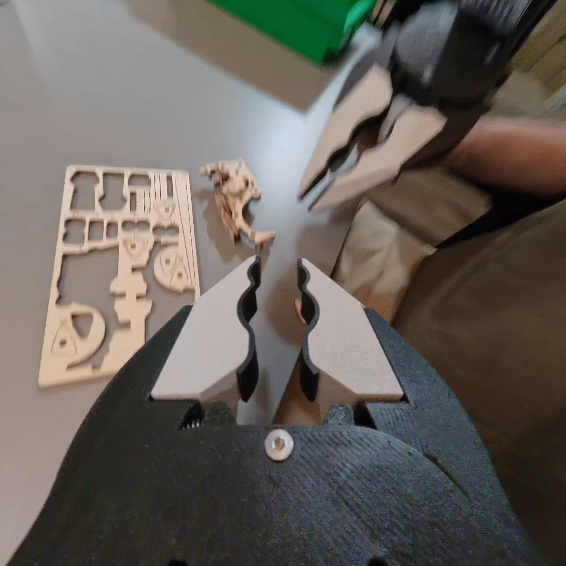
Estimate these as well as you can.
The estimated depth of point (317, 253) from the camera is 8.8 inches.
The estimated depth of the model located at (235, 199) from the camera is 8.0 inches.
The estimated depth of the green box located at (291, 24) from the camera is 13.3 inches.
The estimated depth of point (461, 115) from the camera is 6.2 inches.
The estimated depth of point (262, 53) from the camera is 13.3 inches.
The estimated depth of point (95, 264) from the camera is 6.6 inches.
